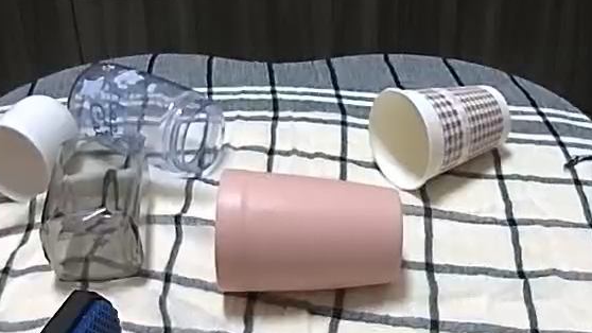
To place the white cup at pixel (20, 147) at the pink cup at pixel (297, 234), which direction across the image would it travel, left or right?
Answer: Right.
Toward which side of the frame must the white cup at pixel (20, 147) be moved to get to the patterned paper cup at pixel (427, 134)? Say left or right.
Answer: Right.
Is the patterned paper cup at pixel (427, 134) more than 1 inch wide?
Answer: Yes.
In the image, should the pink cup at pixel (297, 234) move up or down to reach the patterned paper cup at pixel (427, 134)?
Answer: Up.
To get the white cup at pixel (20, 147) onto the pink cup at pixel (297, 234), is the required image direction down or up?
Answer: Down.
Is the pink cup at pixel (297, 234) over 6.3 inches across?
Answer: No.
